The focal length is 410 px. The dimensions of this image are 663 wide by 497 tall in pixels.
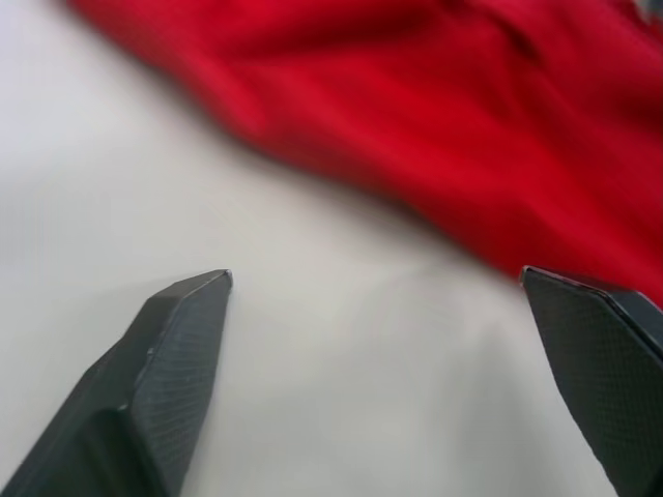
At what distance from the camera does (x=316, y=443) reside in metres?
0.087

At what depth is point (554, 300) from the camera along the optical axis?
3.31 inches

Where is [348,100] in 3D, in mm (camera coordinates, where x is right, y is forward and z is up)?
(5, 120, 43)

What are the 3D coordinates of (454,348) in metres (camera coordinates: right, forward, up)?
(0.032, 0.105, -0.026)

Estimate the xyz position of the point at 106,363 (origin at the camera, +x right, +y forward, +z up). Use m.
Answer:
(-0.034, 0.061, -0.018)

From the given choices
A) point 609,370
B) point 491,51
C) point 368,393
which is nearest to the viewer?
point 609,370

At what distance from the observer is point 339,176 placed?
11.3 centimetres

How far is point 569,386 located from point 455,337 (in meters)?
0.032

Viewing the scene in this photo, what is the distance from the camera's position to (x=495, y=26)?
14.6cm

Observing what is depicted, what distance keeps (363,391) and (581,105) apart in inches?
4.77

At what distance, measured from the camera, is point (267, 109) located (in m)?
0.111

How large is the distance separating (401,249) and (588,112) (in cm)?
8.5

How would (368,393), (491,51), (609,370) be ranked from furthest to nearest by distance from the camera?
(491,51) > (368,393) > (609,370)

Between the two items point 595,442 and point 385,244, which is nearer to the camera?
point 595,442

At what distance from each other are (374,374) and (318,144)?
6.0 cm

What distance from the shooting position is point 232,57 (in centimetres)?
11.8

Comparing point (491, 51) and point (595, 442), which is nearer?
point (595, 442)

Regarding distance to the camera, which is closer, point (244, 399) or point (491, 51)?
point (244, 399)

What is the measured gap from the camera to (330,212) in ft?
0.379

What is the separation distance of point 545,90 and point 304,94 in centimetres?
8.5

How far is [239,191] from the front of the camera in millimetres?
114

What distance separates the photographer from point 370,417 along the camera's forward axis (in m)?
0.092
